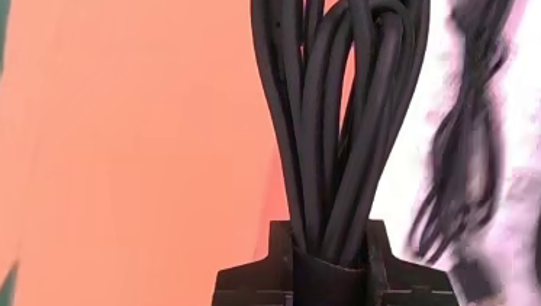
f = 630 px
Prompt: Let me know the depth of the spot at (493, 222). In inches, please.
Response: 9.9in

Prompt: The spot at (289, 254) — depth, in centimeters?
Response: 14.9cm

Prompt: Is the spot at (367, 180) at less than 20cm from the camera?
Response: yes

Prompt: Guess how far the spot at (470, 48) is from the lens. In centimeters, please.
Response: 26.4cm

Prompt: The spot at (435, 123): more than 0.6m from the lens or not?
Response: no

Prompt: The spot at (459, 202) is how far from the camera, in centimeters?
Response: 26.2cm

